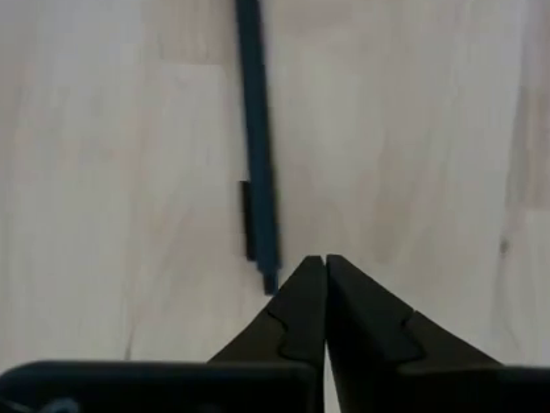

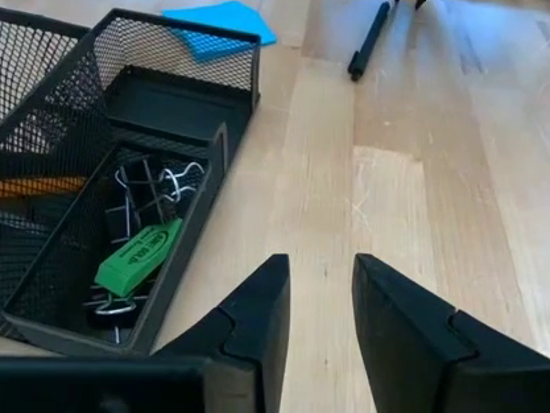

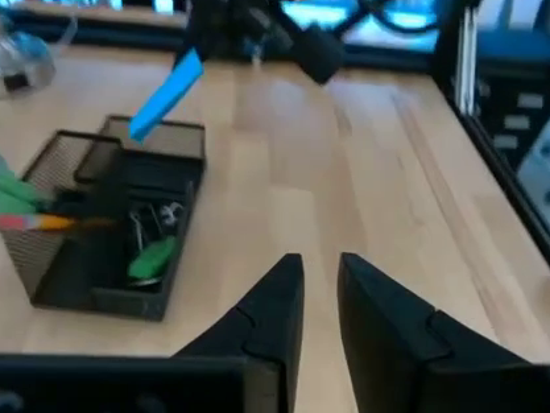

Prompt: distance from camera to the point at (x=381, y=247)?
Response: 422 mm

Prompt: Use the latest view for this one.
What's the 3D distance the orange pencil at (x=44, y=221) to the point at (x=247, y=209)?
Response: 221 mm

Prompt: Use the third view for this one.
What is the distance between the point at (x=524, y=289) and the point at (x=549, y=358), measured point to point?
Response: 70 mm

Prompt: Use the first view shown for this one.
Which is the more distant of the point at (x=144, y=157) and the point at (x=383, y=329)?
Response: The point at (x=144, y=157)

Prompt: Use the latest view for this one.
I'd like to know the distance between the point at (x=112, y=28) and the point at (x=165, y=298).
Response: 538 mm

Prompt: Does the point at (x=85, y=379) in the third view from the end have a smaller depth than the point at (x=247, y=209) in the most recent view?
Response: Yes

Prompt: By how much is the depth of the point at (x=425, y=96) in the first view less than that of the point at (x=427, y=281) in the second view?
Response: 73 mm

